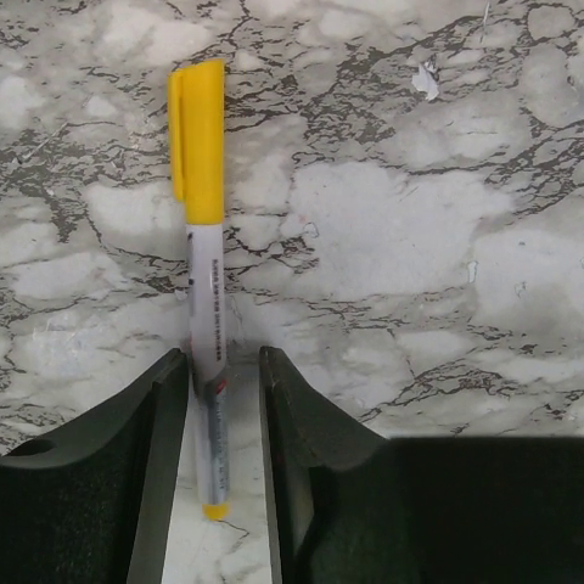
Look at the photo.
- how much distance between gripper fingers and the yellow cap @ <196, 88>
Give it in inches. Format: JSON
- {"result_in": 3.0}
